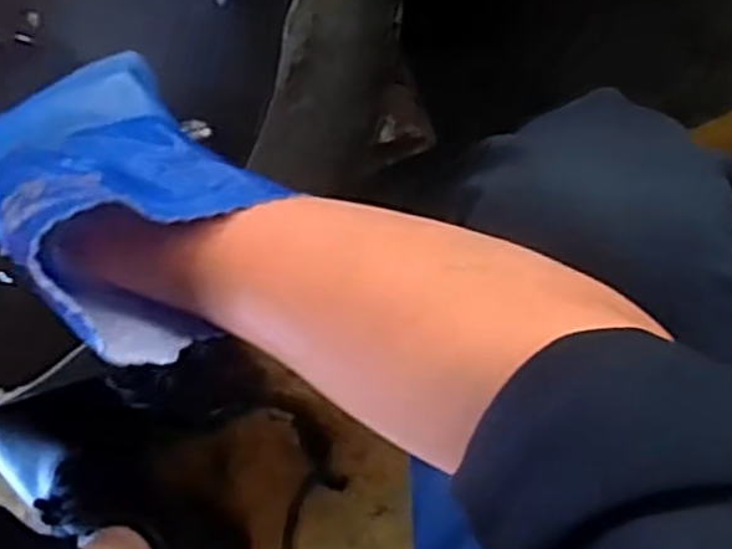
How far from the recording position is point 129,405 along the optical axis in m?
0.841

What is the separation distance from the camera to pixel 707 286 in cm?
29.3

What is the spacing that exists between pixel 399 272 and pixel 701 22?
613mm

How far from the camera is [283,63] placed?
442 millimetres

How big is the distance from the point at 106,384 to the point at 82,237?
0.499 m

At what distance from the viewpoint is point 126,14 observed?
544 millimetres

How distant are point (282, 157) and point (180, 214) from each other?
14.0 centimetres

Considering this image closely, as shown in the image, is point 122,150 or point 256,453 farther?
point 256,453

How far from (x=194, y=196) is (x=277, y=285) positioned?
54 millimetres

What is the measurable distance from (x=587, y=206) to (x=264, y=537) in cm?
64.2

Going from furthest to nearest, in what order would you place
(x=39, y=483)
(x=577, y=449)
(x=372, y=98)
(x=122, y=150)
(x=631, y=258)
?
(x=39, y=483), (x=372, y=98), (x=122, y=150), (x=631, y=258), (x=577, y=449)

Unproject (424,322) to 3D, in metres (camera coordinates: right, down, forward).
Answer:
(0.020, 0.015, 0.276)

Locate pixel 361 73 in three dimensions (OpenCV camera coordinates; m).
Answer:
(0.000, -0.127, 0.555)

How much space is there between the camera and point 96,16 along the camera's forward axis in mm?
550

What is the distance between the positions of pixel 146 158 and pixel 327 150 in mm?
174

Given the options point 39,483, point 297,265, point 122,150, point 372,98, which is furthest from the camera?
point 39,483

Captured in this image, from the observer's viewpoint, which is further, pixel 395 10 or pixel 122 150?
pixel 395 10

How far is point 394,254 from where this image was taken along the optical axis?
29.2cm

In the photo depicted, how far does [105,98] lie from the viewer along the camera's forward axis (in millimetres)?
424

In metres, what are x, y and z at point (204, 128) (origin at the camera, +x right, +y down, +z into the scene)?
(-0.088, -0.085, 0.534)

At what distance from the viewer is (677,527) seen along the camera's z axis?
19.7 centimetres

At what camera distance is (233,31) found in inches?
20.95

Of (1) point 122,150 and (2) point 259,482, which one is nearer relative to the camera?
(1) point 122,150
